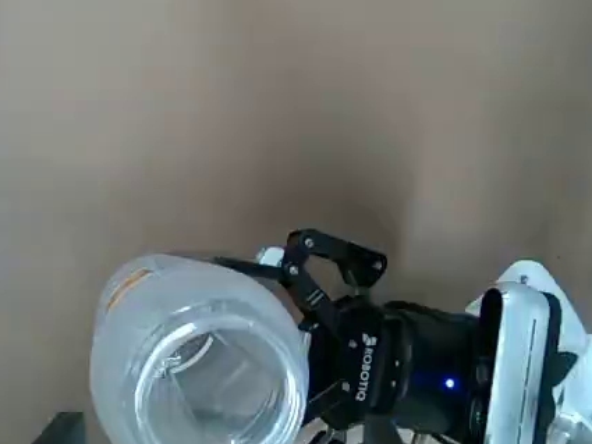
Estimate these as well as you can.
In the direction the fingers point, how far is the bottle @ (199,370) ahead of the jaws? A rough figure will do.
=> About 0.10 m.
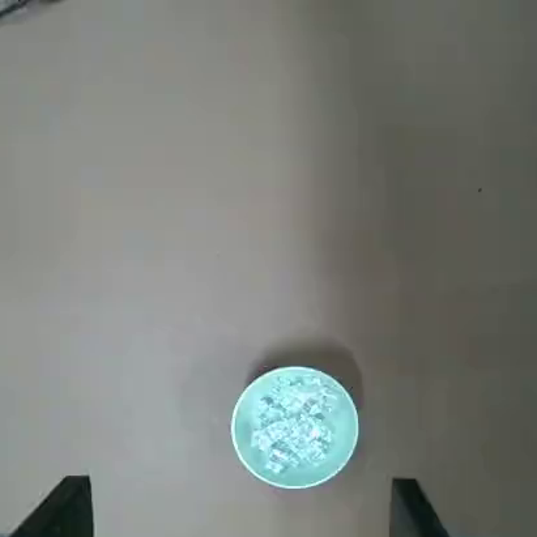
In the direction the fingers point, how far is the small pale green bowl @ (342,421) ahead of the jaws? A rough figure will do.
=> About 0.40 m.
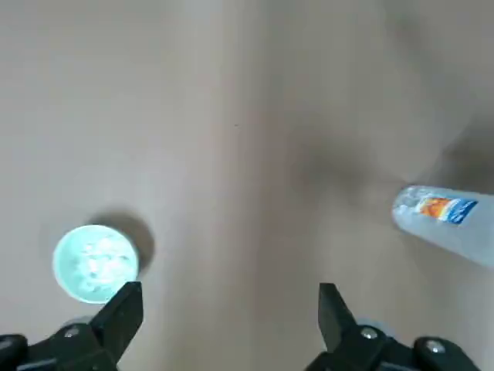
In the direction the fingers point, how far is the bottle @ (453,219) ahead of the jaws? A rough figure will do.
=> About 0.25 m.
